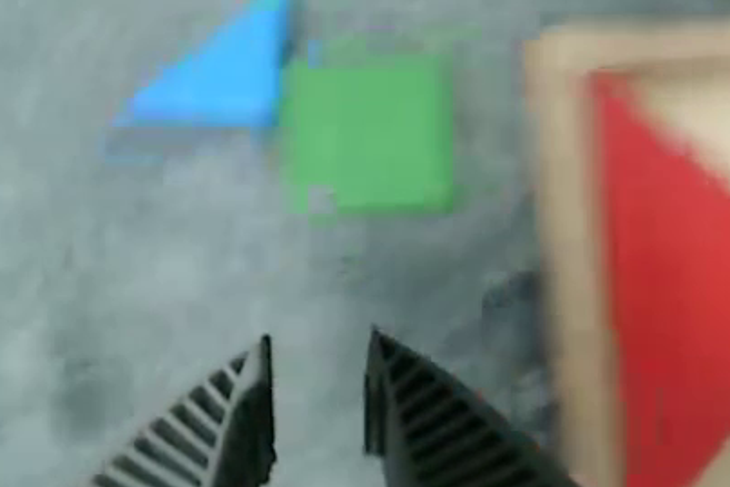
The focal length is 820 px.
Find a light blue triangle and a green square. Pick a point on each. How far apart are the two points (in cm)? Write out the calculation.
Light blue triangle: at (223, 71), depth ≈ 15.6 cm
Green square: at (370, 134), depth ≈ 15.1 cm
Offset in the image plane ≈ 3.0 cm
Depth offset = 15.6 - 15.1 = 0.5 cm
Total distance = √(offset in the image plane² + depth offset²) = √(3.0² + 0.5²) = 3.0 cm
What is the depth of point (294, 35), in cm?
16.3
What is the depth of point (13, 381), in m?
0.16
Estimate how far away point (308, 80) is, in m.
0.15
